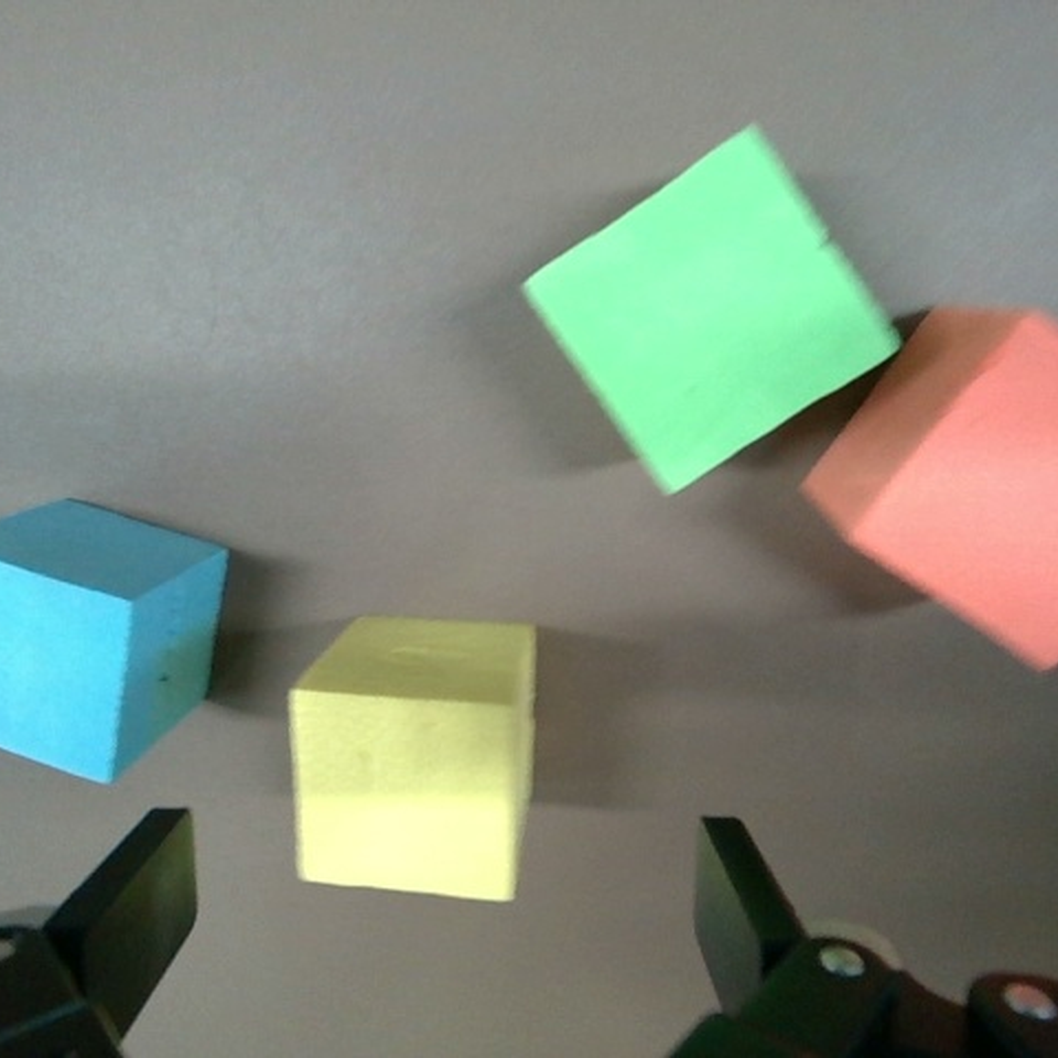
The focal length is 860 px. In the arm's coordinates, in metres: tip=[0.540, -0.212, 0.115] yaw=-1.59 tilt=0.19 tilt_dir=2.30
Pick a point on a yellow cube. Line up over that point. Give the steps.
Yellow cube: pixel (413, 715)
Spot straight below the gripper: (490, 733)
Offset right in the image ≈ -0.021 m
Offset up in the image ≈ 0.004 m
Image right, in the arm's axes = (cos(yaw), sin(yaw)) = (cos(-1.59), sin(-1.59)) = (-0.019, -1.000)
Image up, in the arm's axes = (-sin(yaw), cos(yaw)) = (1.000, -0.019)
Move = offset right × image right + offset up × image up = -0.021 × (-0.019, -1.000) + 0.004 × (1.000, -0.019) = (0.004, 0.021) m
Goal = tip + move = (0.540, -0.212) + (0.004, 0.021) = (0.544, -0.191) m
Distance to move = √(0.004² + 0.021²) = 0.021 m
Already lined up (within 0.02 m)? 0.021 ≥ 0.02, so no
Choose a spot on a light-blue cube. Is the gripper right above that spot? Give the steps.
Light-blue cube: pixel (76, 611)
Spot straight below the gripper: (490, 733)
Offset right in the image ≈ -0.116 m
Offset up in the image ≈ 0.029 m
Image right, in the arm's axes = (cos(yaw), sin(yaw)) = (cos(-1.59), sin(-1.59)) = (-0.019, -1.000)
Image up, in the arm's axes = (-sin(yaw), cos(yaw)) = (1.000, -0.019)
Move = offset right × image right + offset up × image up = -0.116 × (-0.019, -1.000) + 0.029 × (1.000, -0.019) = (0.031, 0.115) m
Goal = tip + move = (0.540, -0.212) + (0.031, 0.115) = (0.571, -0.097) m
Distance to move = √(0.031² + 0.115²) = 0.119 m
Lined up (within 0.02 m)? 0.119 ≥ 0.02, so no
